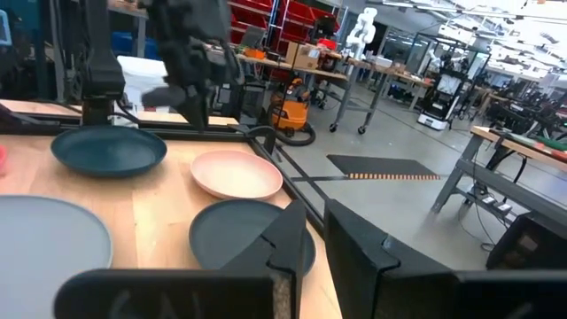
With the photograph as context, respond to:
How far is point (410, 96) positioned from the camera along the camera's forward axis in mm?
5990

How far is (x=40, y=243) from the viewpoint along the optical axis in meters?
0.350

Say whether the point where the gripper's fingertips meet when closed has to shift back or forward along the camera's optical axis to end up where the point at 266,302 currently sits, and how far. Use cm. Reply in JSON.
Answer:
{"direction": "back", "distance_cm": 7.4}

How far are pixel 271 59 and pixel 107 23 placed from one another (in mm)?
2726

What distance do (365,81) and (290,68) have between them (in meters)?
3.319

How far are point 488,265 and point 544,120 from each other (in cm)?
190.2

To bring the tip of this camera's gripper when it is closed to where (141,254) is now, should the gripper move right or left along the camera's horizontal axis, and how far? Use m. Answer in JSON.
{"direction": "left", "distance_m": 0.201}

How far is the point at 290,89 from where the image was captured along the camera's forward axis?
10.523 feet

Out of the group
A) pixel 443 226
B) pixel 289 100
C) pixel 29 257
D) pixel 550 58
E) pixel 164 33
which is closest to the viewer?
pixel 29 257

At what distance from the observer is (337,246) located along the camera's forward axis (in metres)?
0.085

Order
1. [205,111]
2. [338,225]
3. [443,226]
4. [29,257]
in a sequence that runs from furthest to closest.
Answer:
1. [443,226]
2. [205,111]
3. [29,257]
4. [338,225]

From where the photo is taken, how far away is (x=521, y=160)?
2.569 meters

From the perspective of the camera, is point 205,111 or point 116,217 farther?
point 205,111

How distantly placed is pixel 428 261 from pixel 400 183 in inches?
120.53

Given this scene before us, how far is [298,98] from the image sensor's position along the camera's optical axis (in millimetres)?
3230

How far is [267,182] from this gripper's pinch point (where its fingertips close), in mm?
527

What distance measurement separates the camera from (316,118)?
4148 mm

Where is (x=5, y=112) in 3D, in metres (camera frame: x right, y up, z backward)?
(-0.514, 0.088, -0.525)

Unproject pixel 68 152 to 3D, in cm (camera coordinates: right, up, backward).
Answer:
(-38.8, 1.4, -51.0)

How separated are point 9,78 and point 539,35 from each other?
702.3cm

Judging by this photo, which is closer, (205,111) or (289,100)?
(205,111)

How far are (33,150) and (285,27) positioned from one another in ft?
13.419

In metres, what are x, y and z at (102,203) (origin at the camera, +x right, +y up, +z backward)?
(-0.284, -0.066, -0.443)

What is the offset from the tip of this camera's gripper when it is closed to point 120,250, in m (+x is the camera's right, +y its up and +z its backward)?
(-0.227, -0.100, -0.268)

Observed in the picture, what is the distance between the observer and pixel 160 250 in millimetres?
394

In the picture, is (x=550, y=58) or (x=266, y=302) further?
(x=550, y=58)

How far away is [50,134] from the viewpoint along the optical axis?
567mm
